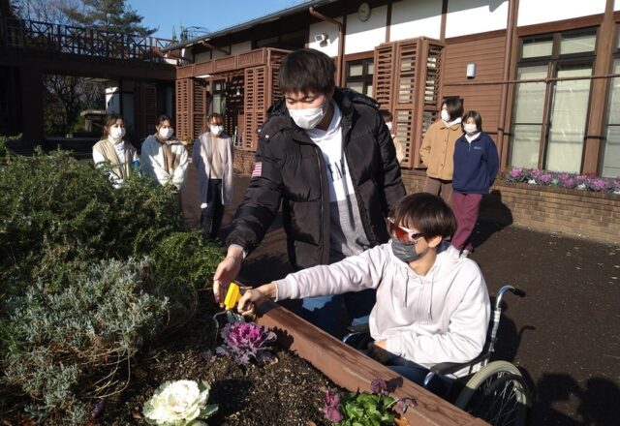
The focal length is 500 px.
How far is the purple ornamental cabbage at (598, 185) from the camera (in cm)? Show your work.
Opposite edges: (588, 185), (611, 186)
True size ~ 35.3 cm
Apparent size = sqrt((611 - 588)**2 + (186 - 185)**2) = 23 px
Depth = focal length * true size / apparent size = 500 * 35.3 / 23 = 767.4 cm
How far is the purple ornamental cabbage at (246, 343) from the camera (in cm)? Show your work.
Opposite edges: (215, 348), (273, 348)
True size ~ 24.3 cm
Apparent size = 273 - 215 = 58 px
Depth = focal length * true size / apparent size = 500 * 24.3 / 58 = 209.5 cm
